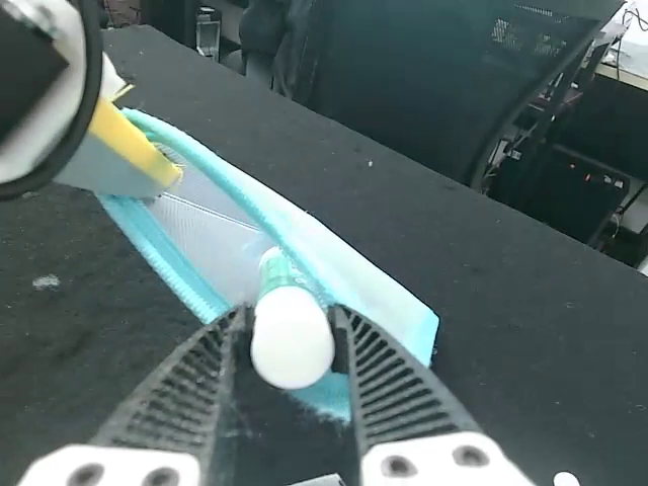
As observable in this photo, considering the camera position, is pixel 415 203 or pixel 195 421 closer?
pixel 195 421

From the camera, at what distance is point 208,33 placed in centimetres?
219.5

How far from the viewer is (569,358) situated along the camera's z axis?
0.300 m

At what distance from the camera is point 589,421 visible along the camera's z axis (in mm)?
265

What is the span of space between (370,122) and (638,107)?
1.033m

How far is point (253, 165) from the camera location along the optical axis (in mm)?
418

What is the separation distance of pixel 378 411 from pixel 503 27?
0.628 metres

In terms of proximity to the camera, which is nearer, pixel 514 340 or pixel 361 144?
pixel 514 340

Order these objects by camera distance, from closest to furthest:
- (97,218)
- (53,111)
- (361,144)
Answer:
(53,111) → (97,218) → (361,144)

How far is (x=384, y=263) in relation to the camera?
34.3cm

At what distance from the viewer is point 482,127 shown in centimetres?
66.8

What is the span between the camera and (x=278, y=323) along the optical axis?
0.385 ft

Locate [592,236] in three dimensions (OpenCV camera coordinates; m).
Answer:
(0.840, -0.006, 1.408)

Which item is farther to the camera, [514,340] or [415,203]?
[415,203]

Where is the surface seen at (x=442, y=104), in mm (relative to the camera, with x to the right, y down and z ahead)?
(181, -194, 668)

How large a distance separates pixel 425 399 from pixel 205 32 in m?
2.381

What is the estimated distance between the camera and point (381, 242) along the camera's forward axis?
361 millimetres

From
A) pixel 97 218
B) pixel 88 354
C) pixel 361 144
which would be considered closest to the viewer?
pixel 88 354

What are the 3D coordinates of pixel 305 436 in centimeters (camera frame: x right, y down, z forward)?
(-0.7, 10.0, 23.1)

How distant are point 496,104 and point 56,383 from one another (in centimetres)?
62.1

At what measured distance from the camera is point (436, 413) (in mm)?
87

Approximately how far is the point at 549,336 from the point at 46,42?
32.3cm

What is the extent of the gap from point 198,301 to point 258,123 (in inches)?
13.39
